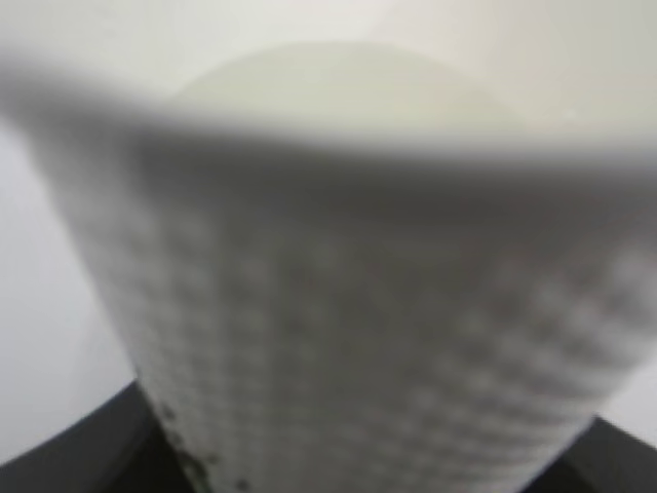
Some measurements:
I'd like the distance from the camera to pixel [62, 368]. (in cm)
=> 13.4 centimetres.
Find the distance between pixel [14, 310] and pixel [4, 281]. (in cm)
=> 1.2 centimetres.
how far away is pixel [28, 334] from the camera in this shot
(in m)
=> 0.140 metres.
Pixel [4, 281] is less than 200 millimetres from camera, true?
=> Yes.
